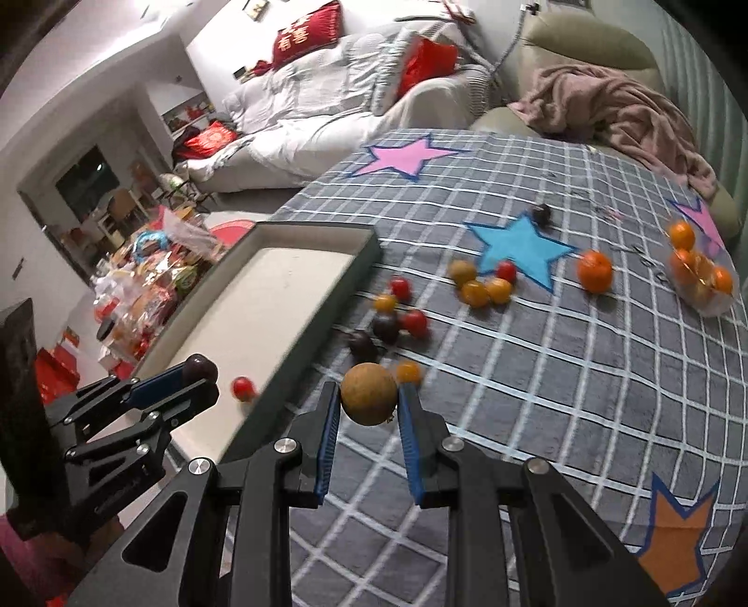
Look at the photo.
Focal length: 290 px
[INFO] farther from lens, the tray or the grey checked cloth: tray
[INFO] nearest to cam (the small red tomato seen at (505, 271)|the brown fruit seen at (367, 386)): brown fruit
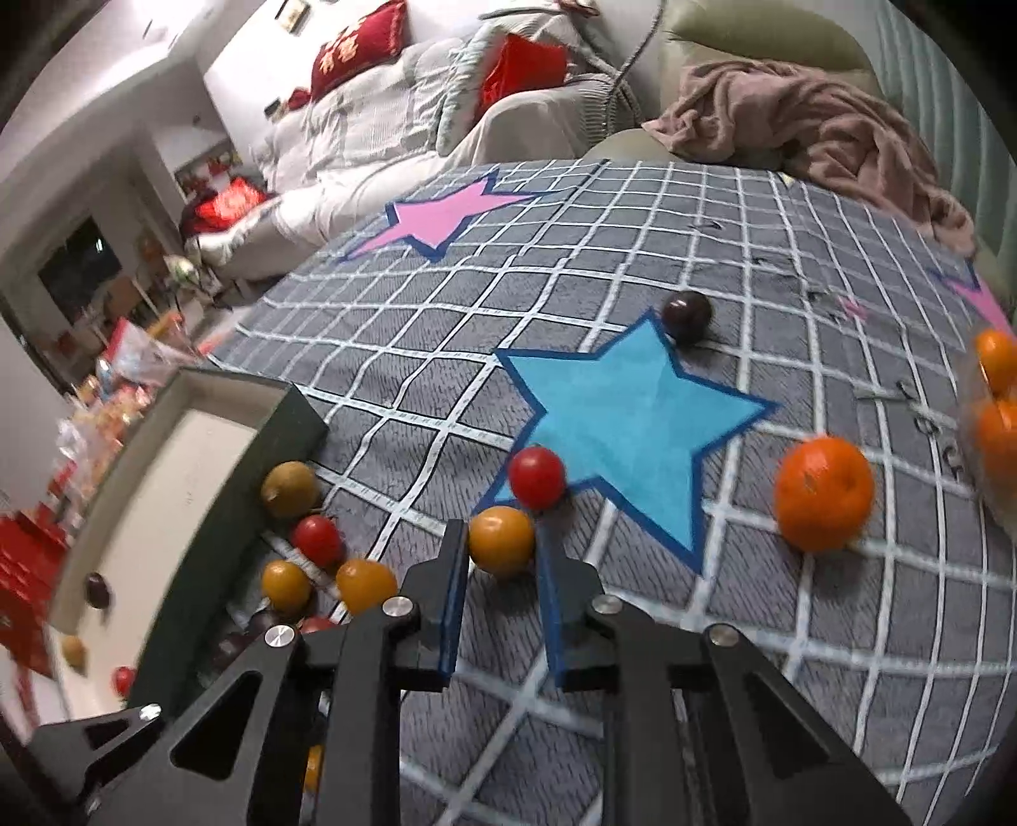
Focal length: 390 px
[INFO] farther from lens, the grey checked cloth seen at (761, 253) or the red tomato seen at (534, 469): grey checked cloth
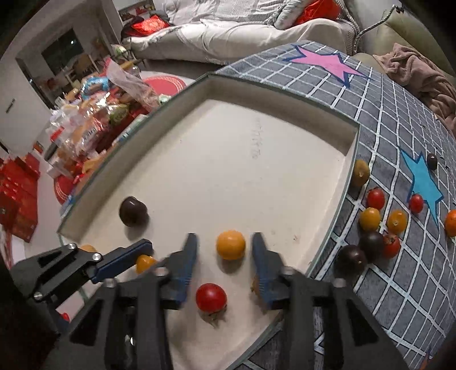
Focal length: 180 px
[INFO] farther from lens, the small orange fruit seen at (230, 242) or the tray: tray
